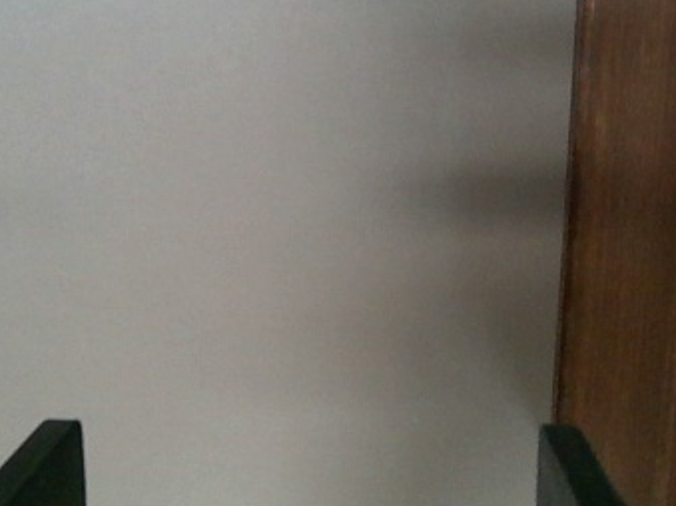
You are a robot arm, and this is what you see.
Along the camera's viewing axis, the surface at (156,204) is 0.515 m out.
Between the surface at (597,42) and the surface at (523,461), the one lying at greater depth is the surface at (523,461).
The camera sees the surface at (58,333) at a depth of 0.553 m.
